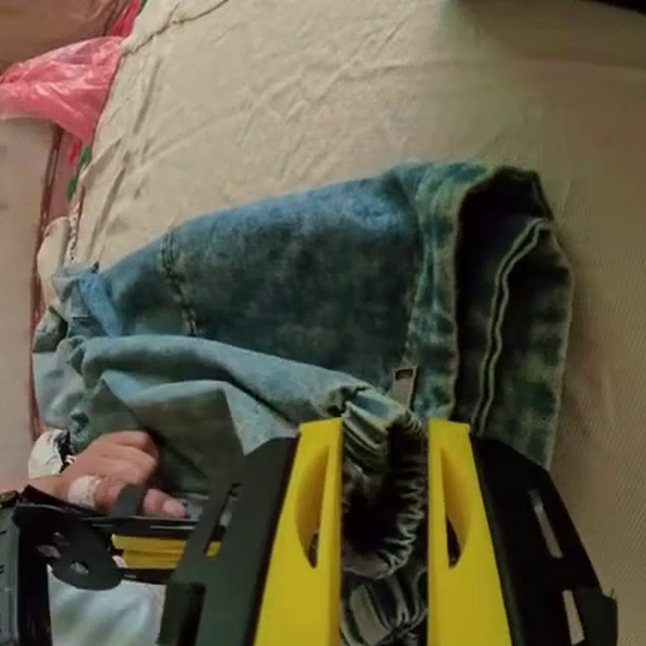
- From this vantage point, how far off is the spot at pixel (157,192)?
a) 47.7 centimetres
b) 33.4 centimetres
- a)
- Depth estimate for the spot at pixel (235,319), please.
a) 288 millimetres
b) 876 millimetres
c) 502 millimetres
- a)
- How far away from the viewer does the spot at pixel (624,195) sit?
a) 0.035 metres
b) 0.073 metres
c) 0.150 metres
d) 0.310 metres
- c)
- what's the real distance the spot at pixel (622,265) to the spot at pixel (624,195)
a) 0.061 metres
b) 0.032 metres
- b)
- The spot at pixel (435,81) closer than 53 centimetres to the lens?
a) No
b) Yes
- b)
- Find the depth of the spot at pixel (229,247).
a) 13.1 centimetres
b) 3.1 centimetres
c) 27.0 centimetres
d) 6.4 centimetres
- c)
